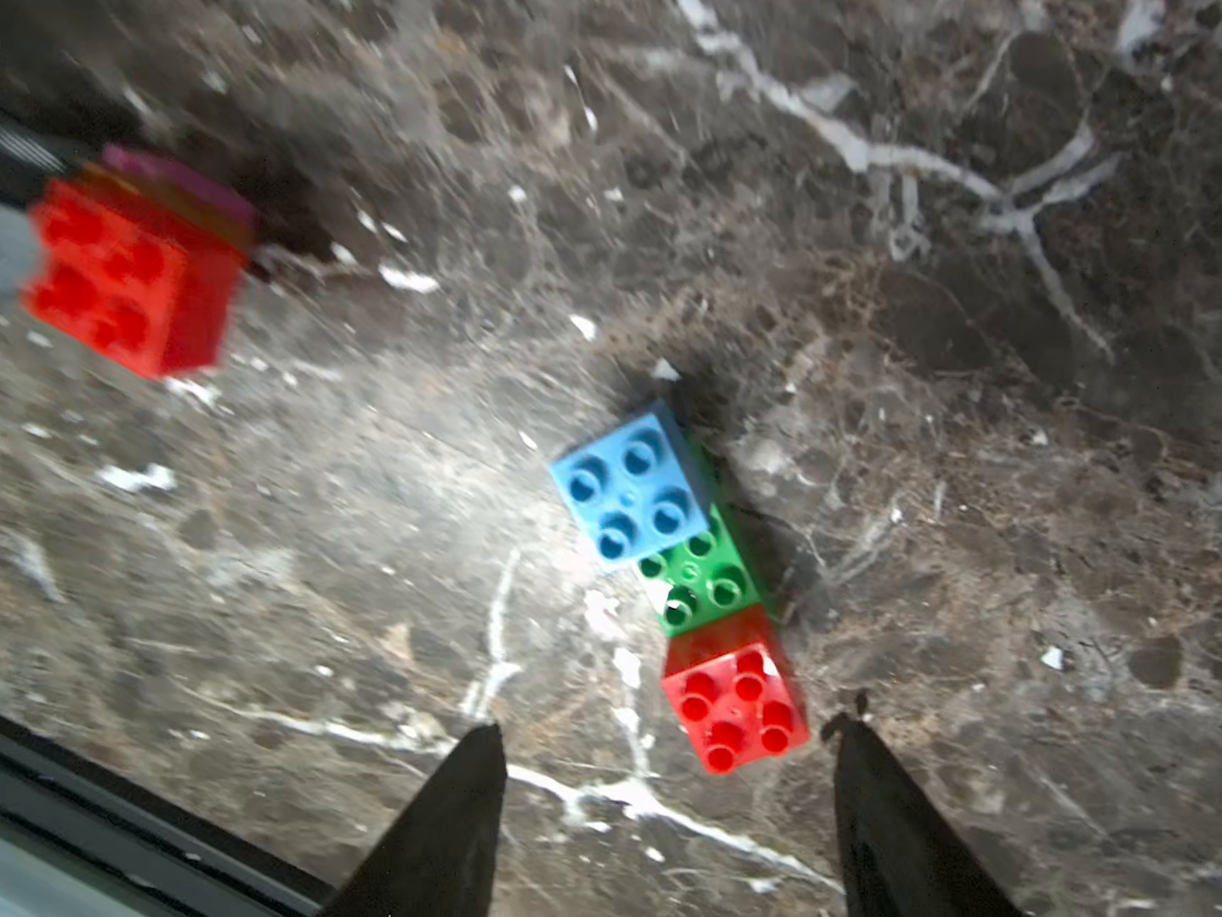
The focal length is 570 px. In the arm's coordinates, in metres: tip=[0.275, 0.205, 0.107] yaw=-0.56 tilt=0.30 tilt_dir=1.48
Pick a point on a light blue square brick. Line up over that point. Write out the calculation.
Light blue square brick: pixel (633, 486)
Going straight down, the gripper lands at: (696, 560)
Gap right in the picture ≈ -0.015 m
Gap up in the picture ≈ 0.026 m
Picture right, in the arm's axes = (cos(yaw), sin(yaw)) = (cos(-0.56), sin(-0.56)) = (0.847, -0.531)
Picture up, in the arm's axes = (-sin(yaw), cos(yaw)) = (0.531, 0.847)
Move = gap right × picture right + gap up × picture up = -0.015 × (0.847, -0.531) + 0.026 × (0.531, 0.847) = (0.001, 0.030) m
Target = tip + move = (0.275, 0.205) + (0.001, 0.030) = (0.276, 0.235) m
Distance to move = √(0.001² + 0.030²) = 0.030 m
Lined up already (within 0.02 m)? 0.030 ≥ 0.02, so no
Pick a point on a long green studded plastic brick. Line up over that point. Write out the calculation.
Long green studded plastic brick: pixel (701, 578)
Going straight down, the gripper lands at: (696, 560)
Gap right in the picture ≈ 0.001 m
Gap up in the picture ≈ -0.007 m
Picture right, in the arm's axes = (cos(yaw), sin(yaw)) = (cos(-0.56), sin(-0.56)) = (0.847, -0.531)
Picture up, in the arm's axes = (-sin(yaw), cos(yaw)) = (0.531, 0.847)
Move = gap right × picture right + gap up × picture up = 0.001 × (0.847, -0.531) + (-0.007) × (0.531, 0.847) = (-0.003, -0.006) m
Target = tip + move = (0.275, 0.205) + (-0.003, -0.006) = (0.272, 0.199) m
Distance to move = √((-0.003)² + (-0.006)²) = 0.007 m
Lined up already (within 0.02 m)? 0.007 < 0.02, so yes
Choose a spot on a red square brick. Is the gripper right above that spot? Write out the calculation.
Red square brick: pixel (738, 711)
Going straight down, the gripper lands at: (696, 560)
Gap right in the picture ≈ 0.013 m
Gap up in the picture ≈ -0.033 m
Picture right, in the arm's axes = (cos(yaw), sin(yaw)) = (cos(-0.56), sin(-0.56)) = (0.847, -0.531)
Picture up, in the arm's axes = (-sin(yaw), cos(yaw)) = (0.531, 0.847)
Move = gap right × picture right + gap up × picture up = 0.013 × (0.847, -0.531) + (-0.033) × (0.531, 0.847) = (-0.007, -0.035) m
Target = tip + move = (0.275, 0.205) + (-0.007, -0.035) = (0.268, 0.170) m
Distance to move = √((-0.007)² + (-0.035)²) = 0.036 m
Lined up (within 0.02 m)? 0.036 ≥ 0.02, so no
